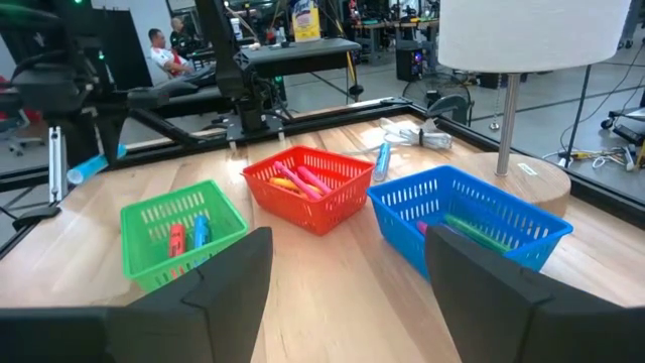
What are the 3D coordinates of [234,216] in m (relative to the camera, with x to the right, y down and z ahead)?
(-0.089, 0.034, 0.342)

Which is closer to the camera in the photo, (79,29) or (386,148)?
(79,29)

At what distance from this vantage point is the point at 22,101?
0.334 m

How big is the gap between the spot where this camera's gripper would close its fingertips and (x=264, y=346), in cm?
20.0

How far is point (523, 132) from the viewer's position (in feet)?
9.445

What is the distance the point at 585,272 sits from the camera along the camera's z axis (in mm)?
290

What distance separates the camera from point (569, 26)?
0.267 metres

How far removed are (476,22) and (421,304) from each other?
25.7cm

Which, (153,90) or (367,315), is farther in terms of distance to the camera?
(153,90)

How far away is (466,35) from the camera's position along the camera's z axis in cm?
30.4

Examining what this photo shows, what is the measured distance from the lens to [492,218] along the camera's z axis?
333 mm

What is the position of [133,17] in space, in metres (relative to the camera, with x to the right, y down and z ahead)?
(-2.373, -2.128, 4.134)

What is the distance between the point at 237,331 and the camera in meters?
0.071

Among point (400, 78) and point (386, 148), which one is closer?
point (386, 148)

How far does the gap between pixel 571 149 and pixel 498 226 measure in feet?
9.214

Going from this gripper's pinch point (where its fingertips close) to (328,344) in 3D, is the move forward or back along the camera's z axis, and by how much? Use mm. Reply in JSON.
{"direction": "forward", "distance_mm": 150}

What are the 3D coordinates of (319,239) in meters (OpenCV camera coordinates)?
(0.001, 0.065, 0.384)

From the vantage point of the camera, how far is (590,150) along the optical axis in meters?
2.431

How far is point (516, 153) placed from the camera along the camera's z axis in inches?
18.65

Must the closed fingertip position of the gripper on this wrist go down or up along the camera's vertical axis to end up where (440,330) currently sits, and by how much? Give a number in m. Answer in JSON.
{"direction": "down", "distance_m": 0.098}

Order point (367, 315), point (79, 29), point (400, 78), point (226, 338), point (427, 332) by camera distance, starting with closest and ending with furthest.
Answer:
point (226, 338) < point (427, 332) < point (367, 315) < point (79, 29) < point (400, 78)

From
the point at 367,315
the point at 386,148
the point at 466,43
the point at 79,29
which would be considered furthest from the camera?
the point at 386,148

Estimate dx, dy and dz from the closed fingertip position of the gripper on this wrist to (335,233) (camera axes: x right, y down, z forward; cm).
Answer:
(0.9, 4.0, 28.1)

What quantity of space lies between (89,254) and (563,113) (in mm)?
3936

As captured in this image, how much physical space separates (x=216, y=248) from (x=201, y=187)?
0.477ft

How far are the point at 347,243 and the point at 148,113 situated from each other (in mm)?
530

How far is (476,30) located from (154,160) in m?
0.649
